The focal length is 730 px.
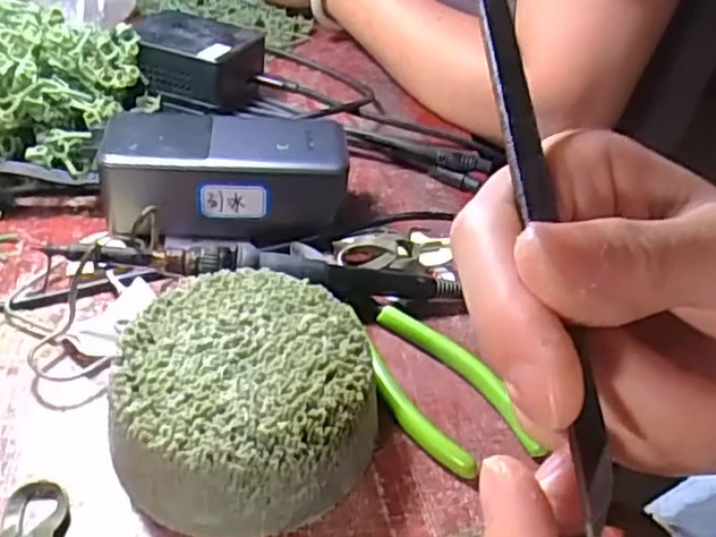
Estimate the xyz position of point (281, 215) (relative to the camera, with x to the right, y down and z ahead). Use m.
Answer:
(-0.042, -0.029, 0.396)

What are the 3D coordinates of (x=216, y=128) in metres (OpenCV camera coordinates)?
(-0.076, -0.076, 0.392)

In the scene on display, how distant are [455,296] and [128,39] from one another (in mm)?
255

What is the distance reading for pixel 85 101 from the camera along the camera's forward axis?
421 mm

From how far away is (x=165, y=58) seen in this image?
0.447 meters

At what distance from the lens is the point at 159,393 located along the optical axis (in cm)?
27.2

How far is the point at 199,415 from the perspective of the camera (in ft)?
0.869

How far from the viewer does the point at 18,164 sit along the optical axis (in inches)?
15.24

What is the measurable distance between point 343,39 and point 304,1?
51 mm

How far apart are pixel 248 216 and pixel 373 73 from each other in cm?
21.7

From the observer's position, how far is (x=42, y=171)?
0.393 m

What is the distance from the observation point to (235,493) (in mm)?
262

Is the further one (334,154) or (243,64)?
(243,64)

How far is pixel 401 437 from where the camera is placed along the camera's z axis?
0.317m

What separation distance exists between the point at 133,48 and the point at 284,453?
28.6 cm

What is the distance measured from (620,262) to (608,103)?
1.241ft

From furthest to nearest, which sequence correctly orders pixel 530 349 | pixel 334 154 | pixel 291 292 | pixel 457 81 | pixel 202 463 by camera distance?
1. pixel 457 81
2. pixel 334 154
3. pixel 291 292
4. pixel 202 463
5. pixel 530 349

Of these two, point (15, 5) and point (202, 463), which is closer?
point (202, 463)

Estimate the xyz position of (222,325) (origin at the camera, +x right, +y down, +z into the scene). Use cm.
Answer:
(-5.5, 2.3, 29.4)

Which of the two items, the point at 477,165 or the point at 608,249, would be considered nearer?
the point at 608,249

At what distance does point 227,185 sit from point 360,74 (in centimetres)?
22.3

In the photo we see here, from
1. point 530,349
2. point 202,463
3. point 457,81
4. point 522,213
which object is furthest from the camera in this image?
point 457,81

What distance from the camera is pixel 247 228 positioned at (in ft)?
1.310
